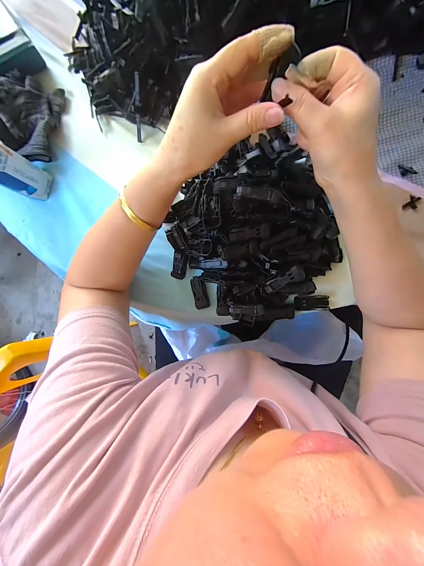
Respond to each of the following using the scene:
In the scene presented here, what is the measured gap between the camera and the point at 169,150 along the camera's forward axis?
197 millimetres

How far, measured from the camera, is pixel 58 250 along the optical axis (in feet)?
1.251

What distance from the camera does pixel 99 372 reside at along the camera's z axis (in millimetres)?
215

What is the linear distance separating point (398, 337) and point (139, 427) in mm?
290

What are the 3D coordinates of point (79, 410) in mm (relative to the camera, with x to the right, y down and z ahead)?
(-106, 102, 181)

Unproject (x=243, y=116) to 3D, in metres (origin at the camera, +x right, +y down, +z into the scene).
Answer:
(0.026, -0.135, 0.184)

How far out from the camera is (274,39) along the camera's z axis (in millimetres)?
168

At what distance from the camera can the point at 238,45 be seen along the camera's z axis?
167 millimetres

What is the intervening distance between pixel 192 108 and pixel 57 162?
32.9 cm

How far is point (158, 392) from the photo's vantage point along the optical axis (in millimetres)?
220

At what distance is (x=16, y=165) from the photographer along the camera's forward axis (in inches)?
12.79

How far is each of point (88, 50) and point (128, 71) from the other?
4.13 inches

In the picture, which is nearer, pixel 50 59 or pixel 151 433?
pixel 151 433

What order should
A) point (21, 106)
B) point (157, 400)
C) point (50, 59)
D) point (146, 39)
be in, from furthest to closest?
point (50, 59) → point (21, 106) → point (146, 39) → point (157, 400)

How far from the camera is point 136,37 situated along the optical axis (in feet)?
1.035

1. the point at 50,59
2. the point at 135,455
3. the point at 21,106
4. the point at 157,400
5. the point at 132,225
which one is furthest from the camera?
the point at 50,59

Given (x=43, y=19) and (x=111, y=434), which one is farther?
(x=43, y=19)

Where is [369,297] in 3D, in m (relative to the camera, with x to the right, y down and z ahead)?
(0.195, 0.018, 0.281)

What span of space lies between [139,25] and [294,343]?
694mm

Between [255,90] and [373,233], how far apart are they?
175 millimetres

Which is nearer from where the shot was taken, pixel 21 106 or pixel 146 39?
pixel 146 39

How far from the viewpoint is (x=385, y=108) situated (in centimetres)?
33.8

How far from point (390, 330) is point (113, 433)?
12.19 inches
